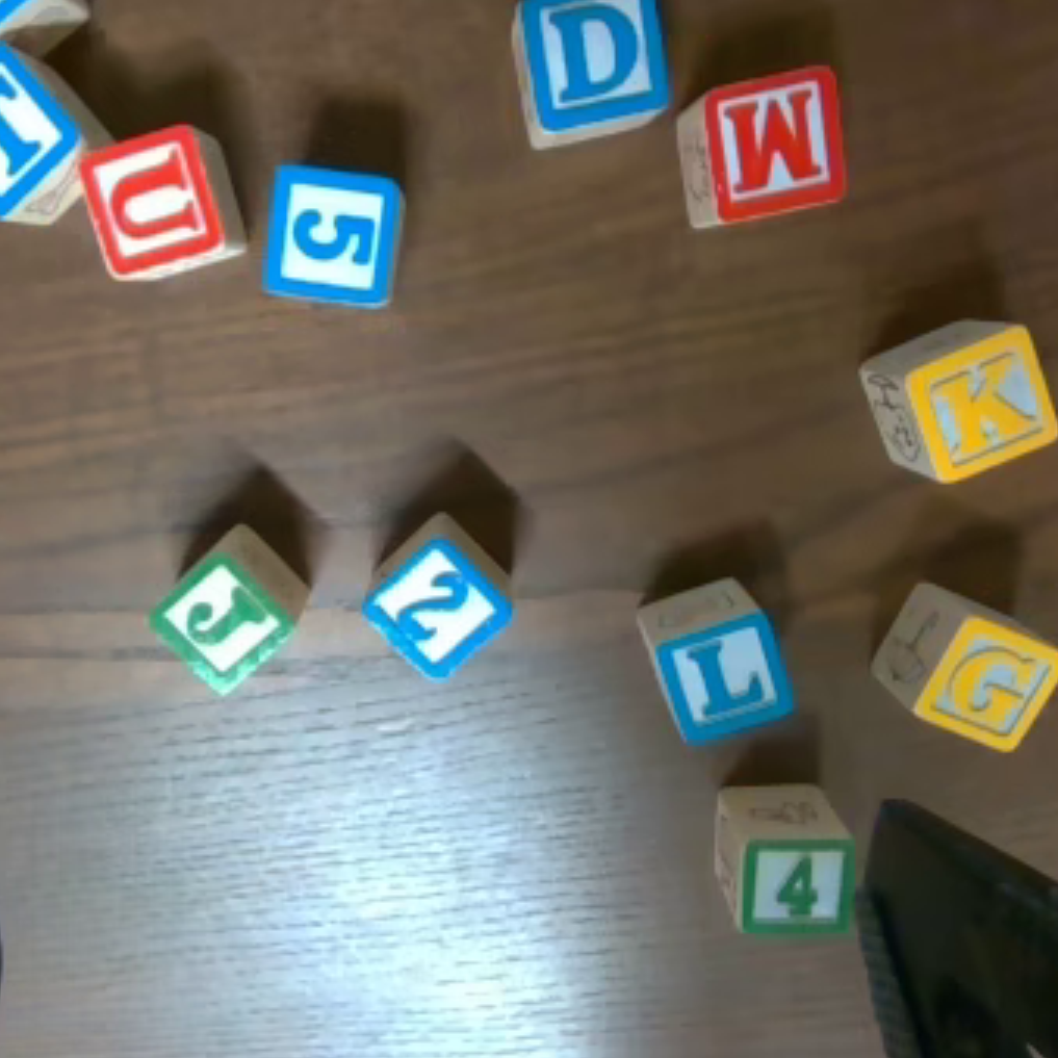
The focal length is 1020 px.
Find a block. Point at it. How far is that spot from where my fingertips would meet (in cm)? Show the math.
Where the fingertips would meet: pixel (393, 913), depth ≈ 9.5 cm
Block: pixel (972, 669), depth ≈ 26.0 cm
Ahead = object depth − fingertip depth = 26.0 − 9.5 = 16.5 cm
Right of the fingertips ≈ 14.9 cm
Down from the fingertips ≈ -0.2 cm
Distance = √(ahead² + right² + down²) = √(16.5² + 14.9² + (-0.2)²) = 22.2 cm
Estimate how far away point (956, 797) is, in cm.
30.2
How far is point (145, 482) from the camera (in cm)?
29.3
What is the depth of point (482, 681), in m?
0.302
